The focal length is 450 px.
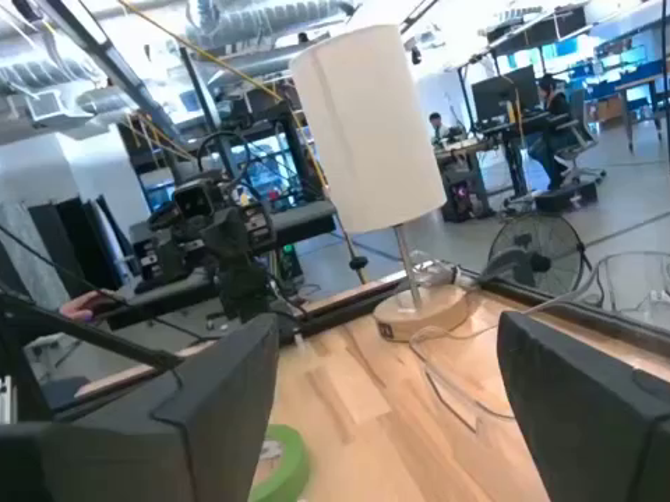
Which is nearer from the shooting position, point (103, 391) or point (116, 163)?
point (103, 391)

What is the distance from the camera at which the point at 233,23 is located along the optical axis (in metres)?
4.303

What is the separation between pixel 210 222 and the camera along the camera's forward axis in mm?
592

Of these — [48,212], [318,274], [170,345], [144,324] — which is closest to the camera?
[170,345]

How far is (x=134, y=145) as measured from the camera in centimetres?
505.3

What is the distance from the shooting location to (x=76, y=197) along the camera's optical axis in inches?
191.51

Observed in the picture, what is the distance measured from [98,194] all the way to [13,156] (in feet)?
2.976

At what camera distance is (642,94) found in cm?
460.5

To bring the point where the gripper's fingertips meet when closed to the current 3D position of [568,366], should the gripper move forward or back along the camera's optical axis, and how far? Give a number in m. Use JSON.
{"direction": "back", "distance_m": 0.033}

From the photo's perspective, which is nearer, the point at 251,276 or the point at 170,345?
the point at 251,276

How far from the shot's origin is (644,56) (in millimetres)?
4490

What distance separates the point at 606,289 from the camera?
7.962ft

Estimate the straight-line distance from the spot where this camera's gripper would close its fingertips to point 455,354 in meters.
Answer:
0.485

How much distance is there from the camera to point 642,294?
7.284 ft

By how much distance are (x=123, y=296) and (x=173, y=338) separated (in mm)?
444

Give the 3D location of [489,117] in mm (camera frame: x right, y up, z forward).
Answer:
(1600, 1379, 4639)

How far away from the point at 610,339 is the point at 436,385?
19.9 cm

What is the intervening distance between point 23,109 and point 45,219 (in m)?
1.167

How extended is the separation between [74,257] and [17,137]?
1.425m

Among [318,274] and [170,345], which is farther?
[318,274]

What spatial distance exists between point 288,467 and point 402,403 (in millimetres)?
147

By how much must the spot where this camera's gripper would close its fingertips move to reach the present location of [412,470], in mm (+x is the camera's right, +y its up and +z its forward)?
(53, -170, 277)

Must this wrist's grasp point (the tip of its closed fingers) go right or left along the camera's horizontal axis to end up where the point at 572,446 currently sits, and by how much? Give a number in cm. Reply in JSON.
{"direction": "right", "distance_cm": 2.7}

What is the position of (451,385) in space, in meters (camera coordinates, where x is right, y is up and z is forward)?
(0.128, -0.148, 0.491)

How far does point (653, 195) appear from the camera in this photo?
377.8 cm

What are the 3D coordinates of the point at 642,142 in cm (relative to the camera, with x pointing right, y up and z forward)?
(335.9, 118.0, 480.1)

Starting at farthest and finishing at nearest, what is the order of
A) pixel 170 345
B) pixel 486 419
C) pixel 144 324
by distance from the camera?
1. pixel 144 324
2. pixel 170 345
3. pixel 486 419
